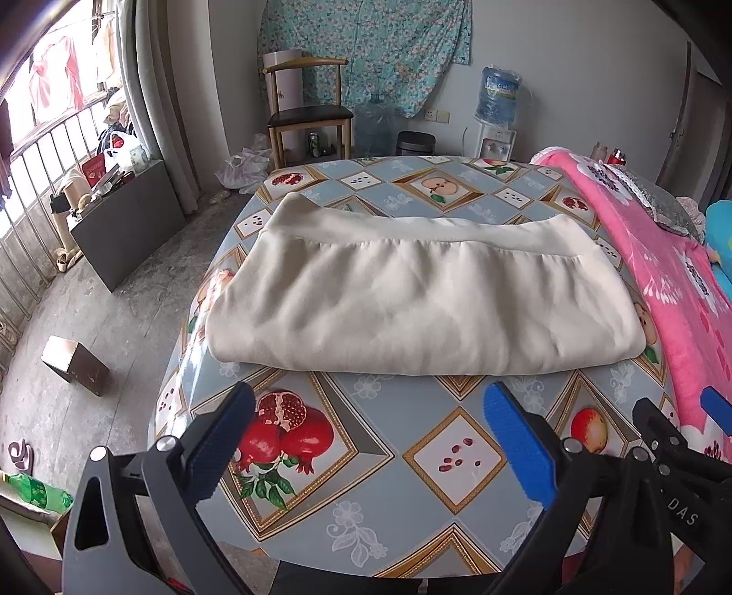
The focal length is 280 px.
- Give me the depth of the spot at (x=551, y=449).
- Roughly 2.5 in from the viewpoint.
- how far apart the spot at (x=438, y=78) and the spot at (x=427, y=374)
- roughly 75.0 in
- Judging by depth only, is the spot at (x=148, y=374) nearer to the viewer than the spot at (x=263, y=363)? Reply YES or NO.
- NO
